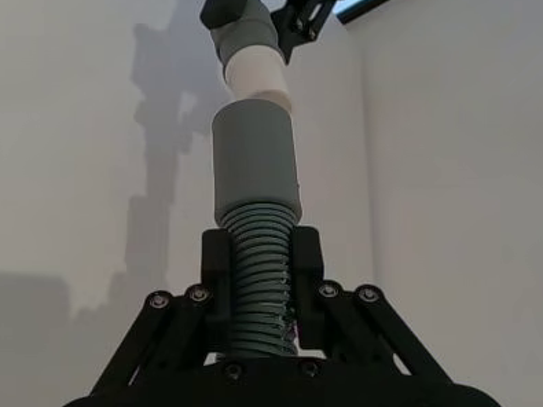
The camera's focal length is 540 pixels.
<question>I'm checking: the spot at pixel x=0, y=311 further than 20 cm from the camera?
1. No 2. Yes</question>
<answer>2.</answer>
<question>What's the z-distance of the spot at pixel x=110, y=175 from the camera?
1. 34.8 cm 2. 19.0 cm</question>
<answer>1.</answer>
<question>Which has the larger distance to the camera, the spot at pixel x=165, y=17 or the spot at pixel x=264, y=391?
1. the spot at pixel x=264, y=391 2. the spot at pixel x=165, y=17</question>
<answer>2.</answer>
<question>What depth would a depth sensor at the camera report for the spot at pixel x=480, y=238?
1. 20.2 cm 2. 35.2 cm 3. 11.6 cm 4. 61.2 cm</question>
<answer>4.</answer>
<question>How far is the spot at pixel x=455, y=25 from me, looking through this camera?
1. 36.5 cm 2. 7.9 cm 3. 17.0 cm 4. 78.4 cm</question>
<answer>4.</answer>
<question>Estimate the camera's range to the spot at pixel x=487, y=19.
1. 155.8 cm 2. 74.8 cm 3. 35.9 cm</question>
<answer>2.</answer>
